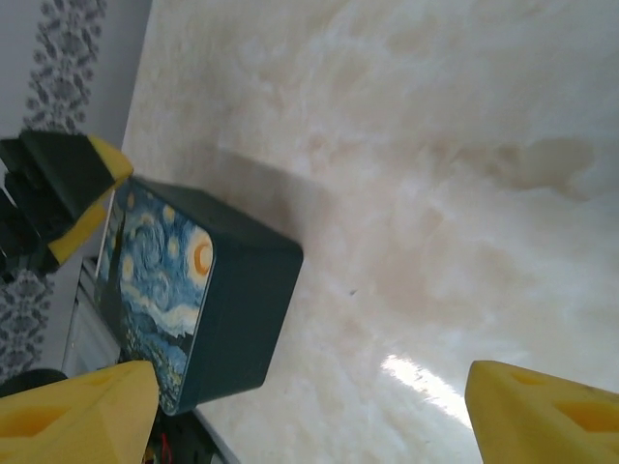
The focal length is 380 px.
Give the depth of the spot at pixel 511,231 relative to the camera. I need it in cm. roughly 18.4 cm
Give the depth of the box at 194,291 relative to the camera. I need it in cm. roughly 23.2 cm
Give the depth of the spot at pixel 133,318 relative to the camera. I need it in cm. roughly 29.0 cm
